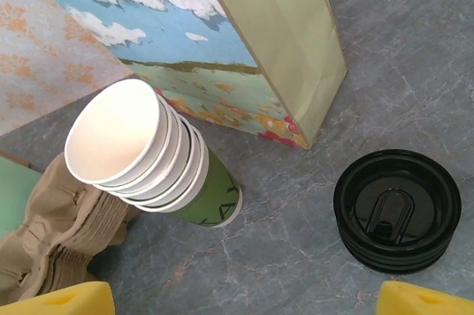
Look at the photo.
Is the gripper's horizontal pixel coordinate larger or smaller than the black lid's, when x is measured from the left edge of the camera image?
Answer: smaller
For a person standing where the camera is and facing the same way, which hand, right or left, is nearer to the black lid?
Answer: right
